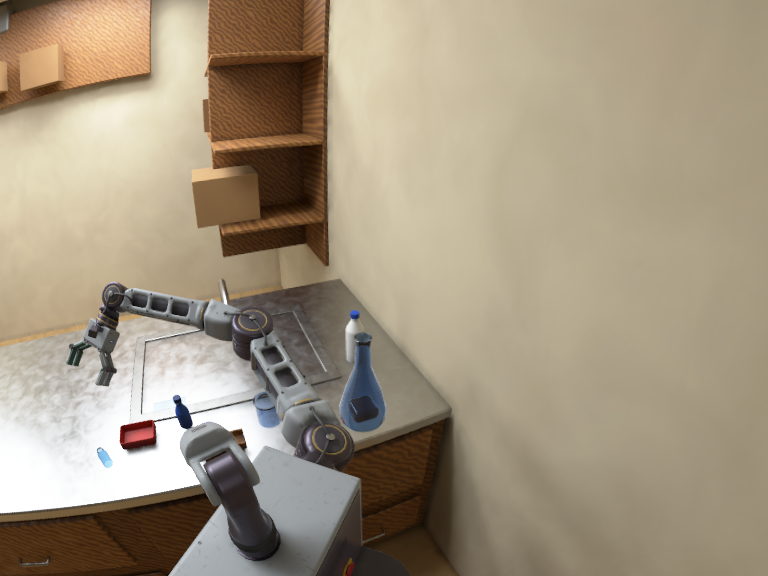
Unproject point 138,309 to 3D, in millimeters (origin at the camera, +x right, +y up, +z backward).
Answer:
(-622, -55, -861)

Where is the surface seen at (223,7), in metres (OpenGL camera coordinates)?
(-0.906, 1.584, -1.691)

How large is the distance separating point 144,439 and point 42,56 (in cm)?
295.0

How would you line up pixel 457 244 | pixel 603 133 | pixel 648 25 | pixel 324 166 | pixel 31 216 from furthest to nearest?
1. pixel 31 216
2. pixel 324 166
3. pixel 457 244
4. pixel 603 133
5. pixel 648 25

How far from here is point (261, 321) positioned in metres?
0.892

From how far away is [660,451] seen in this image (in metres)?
0.600

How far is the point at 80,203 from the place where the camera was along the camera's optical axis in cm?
268.4

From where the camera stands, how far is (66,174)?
2.514 meters

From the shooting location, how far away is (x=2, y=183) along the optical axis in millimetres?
2198

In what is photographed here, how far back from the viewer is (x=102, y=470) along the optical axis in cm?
93.7

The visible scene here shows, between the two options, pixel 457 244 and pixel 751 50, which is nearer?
pixel 751 50

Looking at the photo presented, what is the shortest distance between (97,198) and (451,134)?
3220mm

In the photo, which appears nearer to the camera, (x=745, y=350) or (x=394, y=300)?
(x=745, y=350)

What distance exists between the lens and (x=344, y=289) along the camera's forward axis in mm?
2070

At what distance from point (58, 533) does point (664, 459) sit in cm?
171.6

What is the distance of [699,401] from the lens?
0.521 metres

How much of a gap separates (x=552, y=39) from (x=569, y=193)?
1.104ft

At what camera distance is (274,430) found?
3.928ft

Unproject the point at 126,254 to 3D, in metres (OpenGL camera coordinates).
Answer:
(-2.387, 0.310, -3.091)

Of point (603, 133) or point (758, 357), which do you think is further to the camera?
point (603, 133)

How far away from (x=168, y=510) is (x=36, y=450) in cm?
58.0

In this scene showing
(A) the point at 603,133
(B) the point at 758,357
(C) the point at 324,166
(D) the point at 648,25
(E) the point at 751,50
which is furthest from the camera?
(C) the point at 324,166

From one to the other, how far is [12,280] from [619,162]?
4.443 metres
